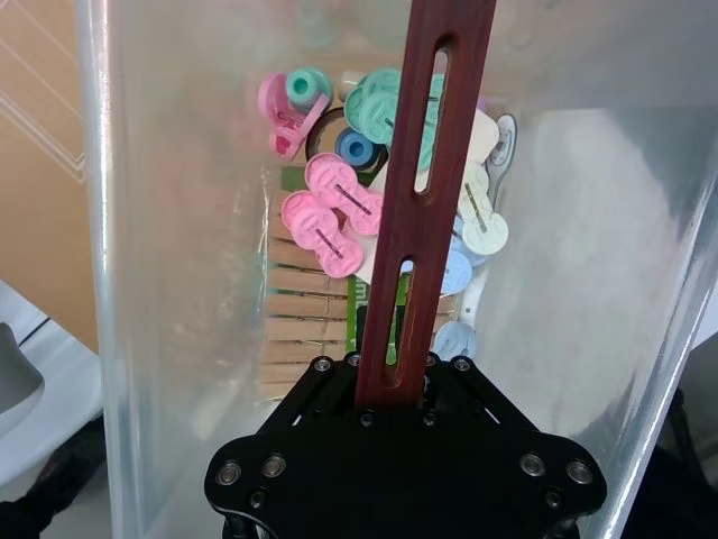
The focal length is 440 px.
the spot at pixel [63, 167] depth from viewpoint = 15.8 inches
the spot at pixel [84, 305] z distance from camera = 17.4 inches
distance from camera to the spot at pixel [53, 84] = 14.9 inches
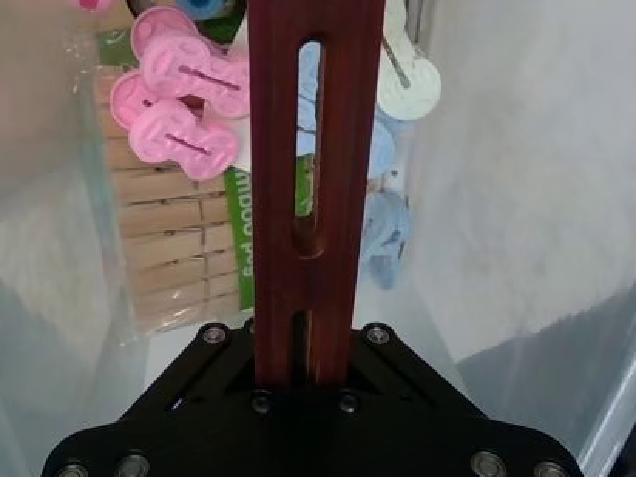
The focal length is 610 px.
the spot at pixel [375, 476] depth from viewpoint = 4.4 inches
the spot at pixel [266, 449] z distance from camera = 4.5 inches
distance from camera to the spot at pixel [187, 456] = 4.4 inches
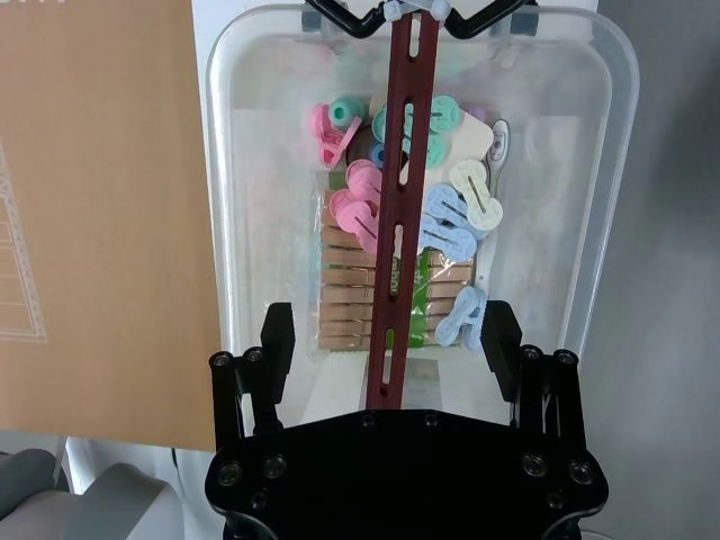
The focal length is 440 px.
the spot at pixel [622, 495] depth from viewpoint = 41.6 inches
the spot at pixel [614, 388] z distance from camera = 40.1 inches
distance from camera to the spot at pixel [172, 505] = 23.1 inches
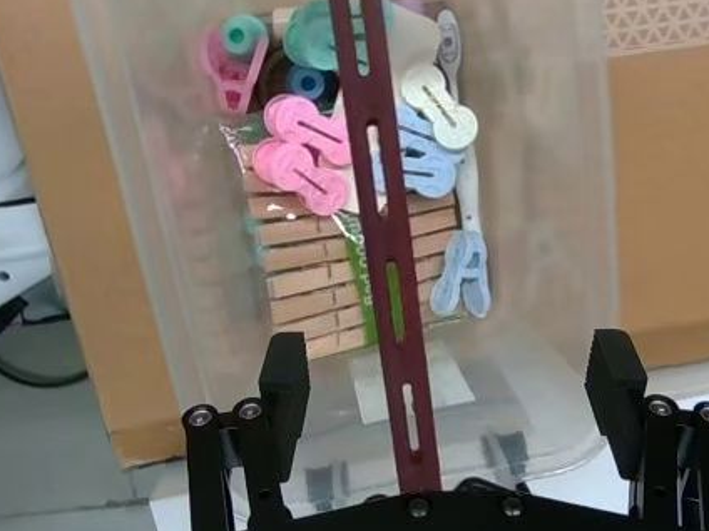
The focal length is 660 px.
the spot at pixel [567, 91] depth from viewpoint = 10.5 inches
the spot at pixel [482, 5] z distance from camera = 15.4 inches
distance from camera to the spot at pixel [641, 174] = 16.6 inches
